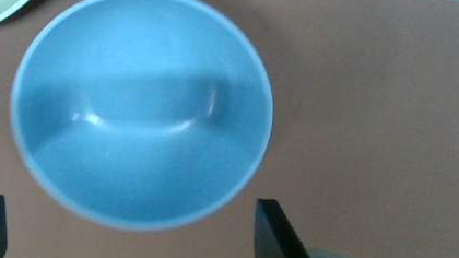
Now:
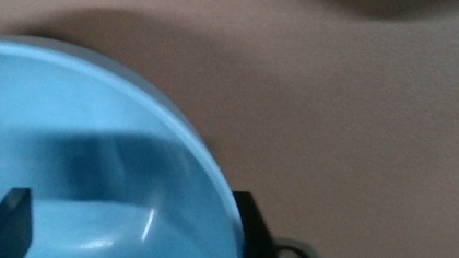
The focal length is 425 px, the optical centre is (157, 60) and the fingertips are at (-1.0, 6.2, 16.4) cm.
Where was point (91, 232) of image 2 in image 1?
[169, 125]
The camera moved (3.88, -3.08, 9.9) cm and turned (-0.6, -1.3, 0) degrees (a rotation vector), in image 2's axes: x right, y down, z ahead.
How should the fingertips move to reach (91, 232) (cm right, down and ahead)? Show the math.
Same point in image 1: (169, 125)
Lens distortion: small
With the camera's turn undone = (169, 125) rotated by (0.6, 1.3, 0) degrees = (179, 121)
Parallax in y = 121 - 232 = -111 px
Pixels from centre = 121 - 60 = 61 px
Depth = (focal length × move down - pixels from centre × move ahead) / parallax = (425 × (-3.08) - 61 × 9.9) / (-111) = (-1309 - 603.9) / (-111) = -1912.9 / (-111) = 17.2 cm
Right of the camera = (x - centre x) × depth / focal length = (91 - 157) × 17.2 / 425 = -2.7 cm
Down from the camera = (y - centre y) × depth / focal length = (232 - 60) × 17.2 / 425 = 7.0 cm
From the fingertips = (right, down, depth) - fingertips = (-2.7, 7.0, 17.2) - (-1.0, 6.2, 16.4) = (-1.7, 0.8, 0.8) cm
Would closing now pinch that exact spot? maybe
